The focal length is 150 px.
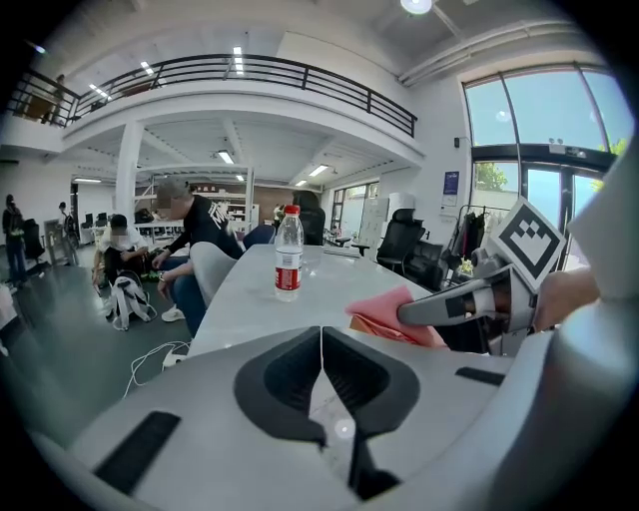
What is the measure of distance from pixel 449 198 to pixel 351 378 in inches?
132.09

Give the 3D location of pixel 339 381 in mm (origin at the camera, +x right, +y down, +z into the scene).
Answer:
(14, 85, 82)

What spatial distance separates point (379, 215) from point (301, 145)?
8.242 ft

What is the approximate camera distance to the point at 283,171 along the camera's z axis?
4757mm

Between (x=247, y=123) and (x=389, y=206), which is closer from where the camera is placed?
(x=247, y=123)

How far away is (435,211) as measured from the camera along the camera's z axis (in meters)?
2.454

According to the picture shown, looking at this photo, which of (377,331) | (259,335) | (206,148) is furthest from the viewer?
(206,148)

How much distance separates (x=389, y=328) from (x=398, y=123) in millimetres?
4047

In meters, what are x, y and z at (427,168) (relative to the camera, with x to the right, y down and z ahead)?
(2.274, -1.813, 2.492)

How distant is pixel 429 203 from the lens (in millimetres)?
2563

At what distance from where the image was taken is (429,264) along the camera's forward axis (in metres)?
2.336

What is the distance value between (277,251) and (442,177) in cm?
344.9

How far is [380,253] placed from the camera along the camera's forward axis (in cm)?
172.9

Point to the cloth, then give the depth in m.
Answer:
(394, 311), 0.168 m

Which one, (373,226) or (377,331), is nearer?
(377,331)

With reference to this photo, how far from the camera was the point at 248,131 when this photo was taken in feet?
7.839

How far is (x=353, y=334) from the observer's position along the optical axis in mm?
91

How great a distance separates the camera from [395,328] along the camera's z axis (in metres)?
0.163
